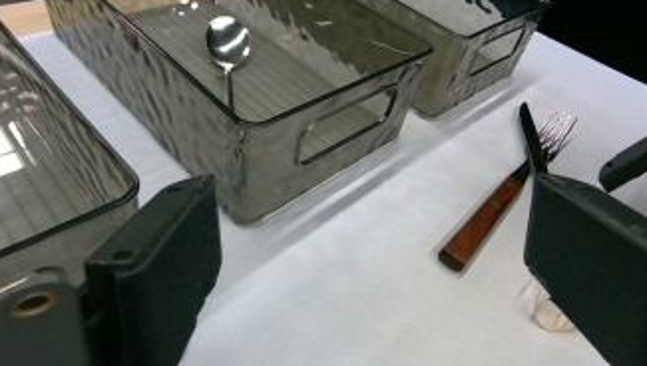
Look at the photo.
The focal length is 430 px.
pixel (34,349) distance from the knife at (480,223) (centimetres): 25.2
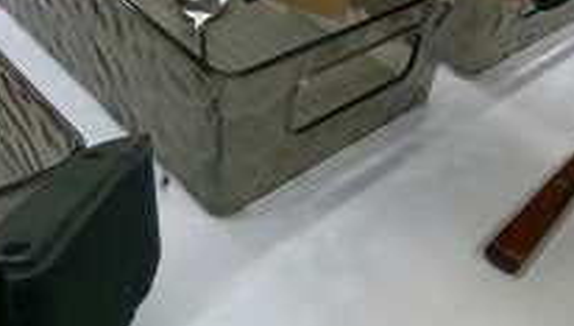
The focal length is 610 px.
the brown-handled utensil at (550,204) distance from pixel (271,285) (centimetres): 13.5
